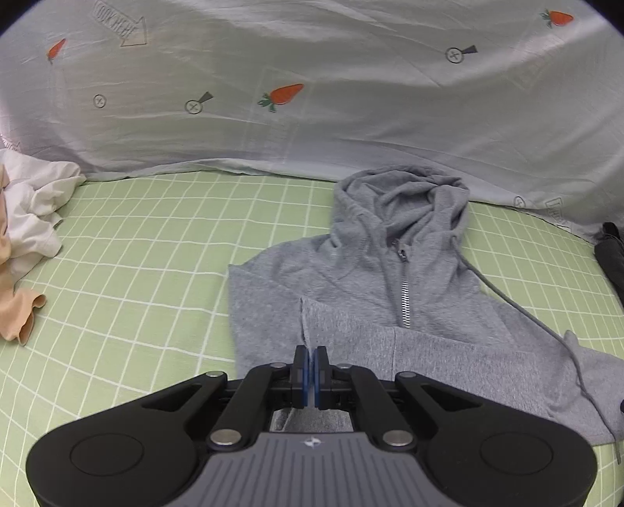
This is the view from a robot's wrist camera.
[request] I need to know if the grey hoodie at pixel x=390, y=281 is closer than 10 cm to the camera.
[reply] Nope
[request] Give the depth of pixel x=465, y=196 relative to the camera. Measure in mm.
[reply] Looks like 366 mm.
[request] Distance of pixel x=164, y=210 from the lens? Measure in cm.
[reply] Roughly 37.7 cm.
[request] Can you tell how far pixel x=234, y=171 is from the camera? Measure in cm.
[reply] Looks like 43.7 cm.
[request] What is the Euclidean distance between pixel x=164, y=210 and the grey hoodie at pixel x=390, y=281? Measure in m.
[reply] Estimated: 0.327 m.
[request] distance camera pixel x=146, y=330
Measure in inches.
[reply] It's about 10.1 in away.
